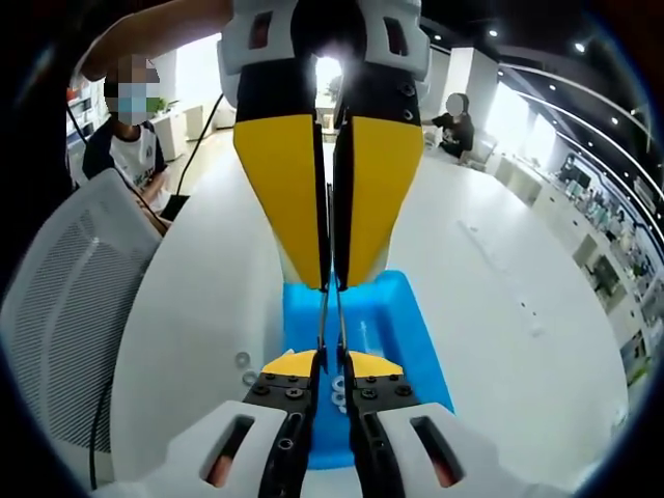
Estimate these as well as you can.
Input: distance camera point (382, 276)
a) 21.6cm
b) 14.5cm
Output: a)
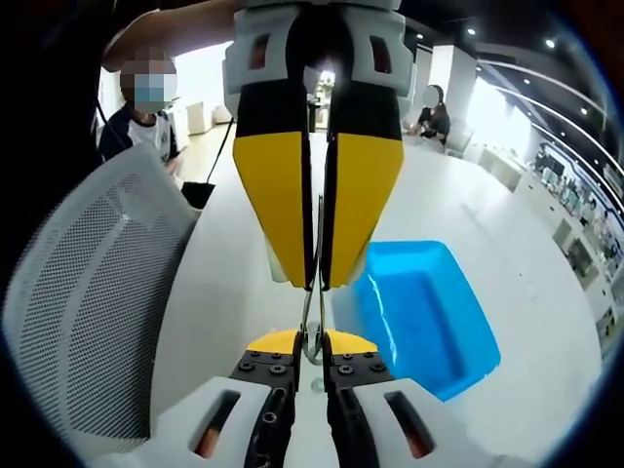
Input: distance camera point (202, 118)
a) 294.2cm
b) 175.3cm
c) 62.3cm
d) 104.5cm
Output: a)
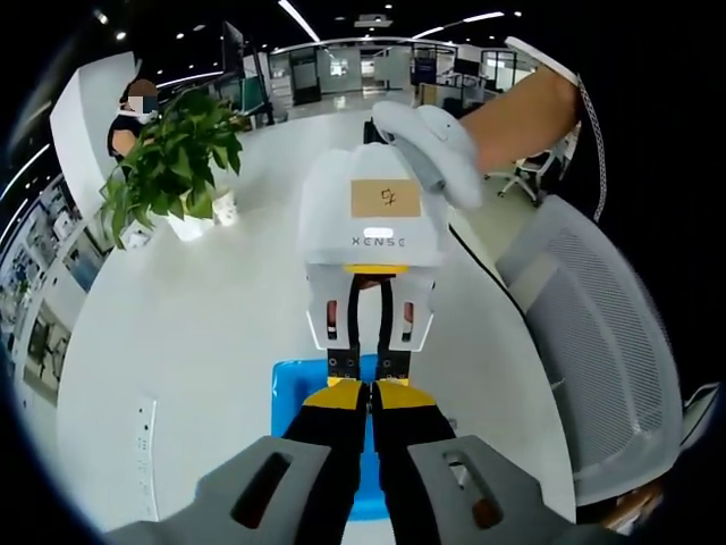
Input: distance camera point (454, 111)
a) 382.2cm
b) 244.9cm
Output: a)
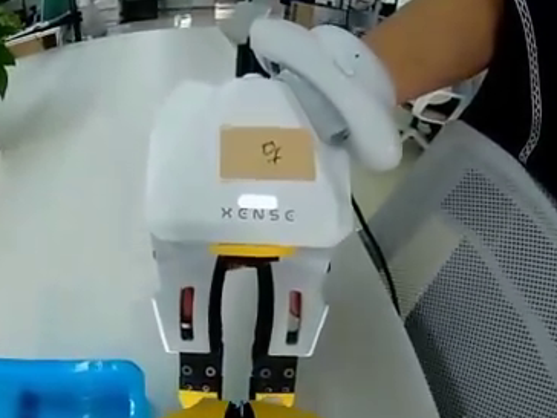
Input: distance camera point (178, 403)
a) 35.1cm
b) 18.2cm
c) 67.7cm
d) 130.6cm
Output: b)
